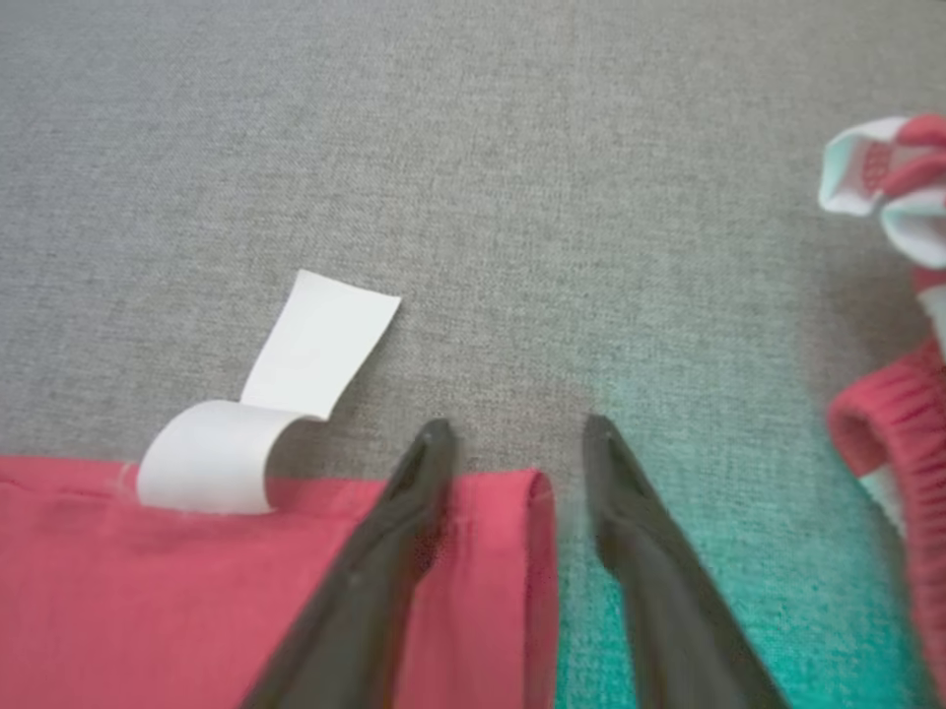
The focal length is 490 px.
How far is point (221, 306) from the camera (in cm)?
11.2
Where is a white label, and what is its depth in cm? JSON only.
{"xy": [273, 414], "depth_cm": 9.3}
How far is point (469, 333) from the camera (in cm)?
10.7
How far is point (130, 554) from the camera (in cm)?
9.2
